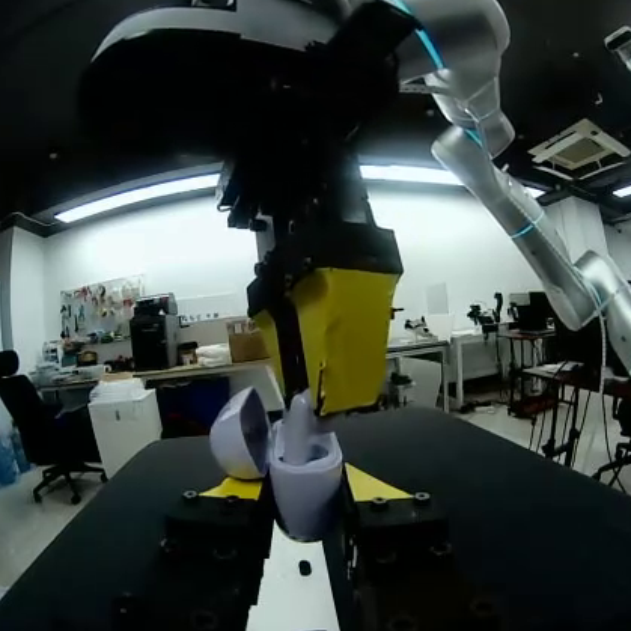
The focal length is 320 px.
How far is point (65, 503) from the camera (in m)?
1.49
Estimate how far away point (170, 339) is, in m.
2.61
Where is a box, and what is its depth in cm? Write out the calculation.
Position in the image: (247, 345)
Edges: (244, 320), (250, 360)
Apparent span = √((250 - 244)² + (360 - 320)²) = 40 px
Actual span ≈ 31.9 cm
Depth = focal length · actual span / apparent span = 320 · 31.9 / 40 = 255.2 cm
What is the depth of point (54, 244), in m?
2.83
